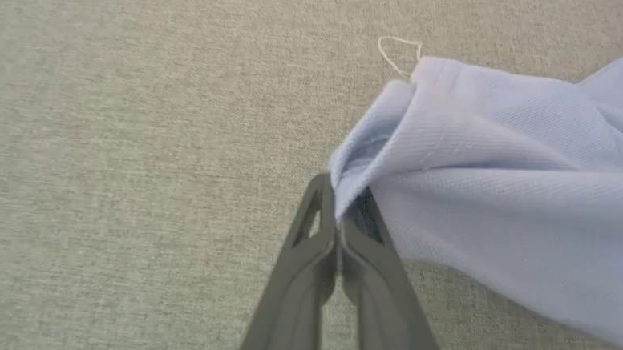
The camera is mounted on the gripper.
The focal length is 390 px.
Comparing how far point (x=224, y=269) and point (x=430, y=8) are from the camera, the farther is point (x=430, y=8).
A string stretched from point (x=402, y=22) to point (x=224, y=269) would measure 0.144 meters.
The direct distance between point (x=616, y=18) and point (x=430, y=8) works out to 0.116 meters.
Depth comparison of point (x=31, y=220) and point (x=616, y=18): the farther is point (x=616, y=18).
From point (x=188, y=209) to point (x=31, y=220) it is 0.058 meters.
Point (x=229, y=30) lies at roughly 0.193 meters from the camera.
